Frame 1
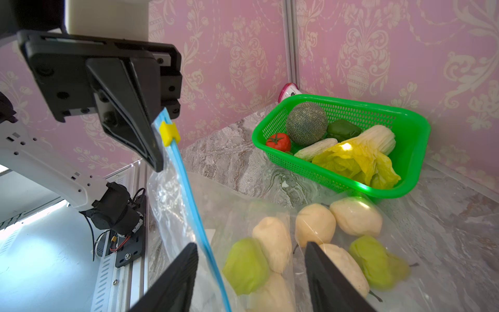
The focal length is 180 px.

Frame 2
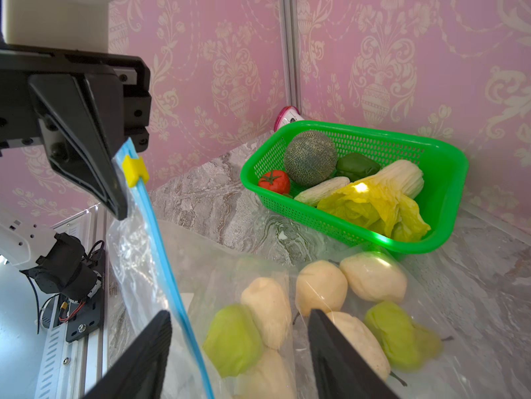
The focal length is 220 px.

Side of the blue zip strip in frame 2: left.
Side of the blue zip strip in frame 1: left.
